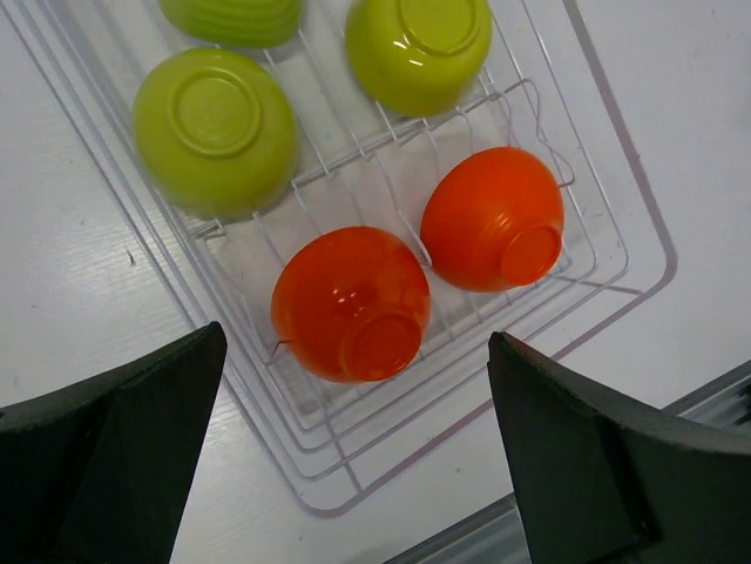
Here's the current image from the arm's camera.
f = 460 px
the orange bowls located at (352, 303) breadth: 10.1 centimeters
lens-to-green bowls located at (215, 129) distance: 26.6 centimeters
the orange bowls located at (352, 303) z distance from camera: 27.1 centimeters
